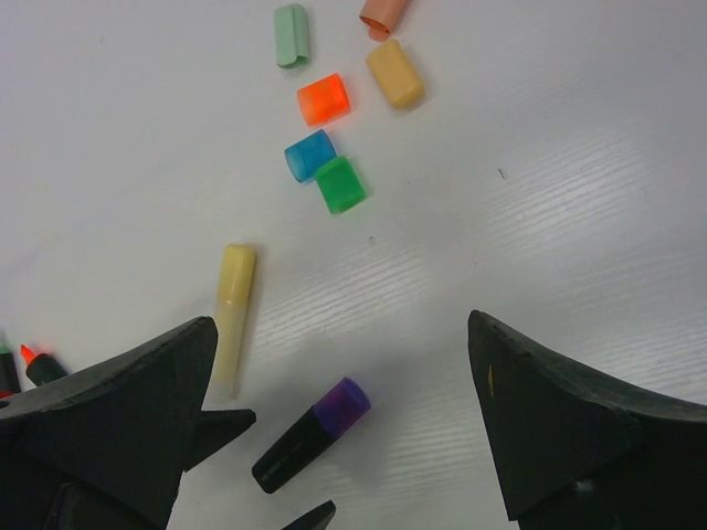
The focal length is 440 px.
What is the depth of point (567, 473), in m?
0.079
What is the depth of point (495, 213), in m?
0.265
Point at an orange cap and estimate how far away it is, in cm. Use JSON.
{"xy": [325, 98], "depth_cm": 29.3}
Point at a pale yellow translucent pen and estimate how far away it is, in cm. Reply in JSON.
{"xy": [239, 256], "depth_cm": 30.9}
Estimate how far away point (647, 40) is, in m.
0.238
